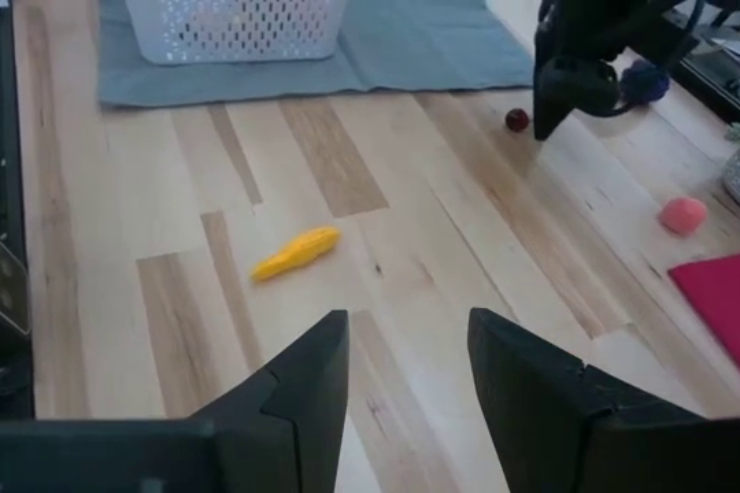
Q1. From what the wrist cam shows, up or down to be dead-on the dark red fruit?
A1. up

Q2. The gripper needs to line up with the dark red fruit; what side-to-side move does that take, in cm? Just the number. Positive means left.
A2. -13.4

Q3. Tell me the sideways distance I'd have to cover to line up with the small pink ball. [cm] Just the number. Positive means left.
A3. -26.4

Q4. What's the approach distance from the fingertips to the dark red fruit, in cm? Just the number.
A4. 35.3

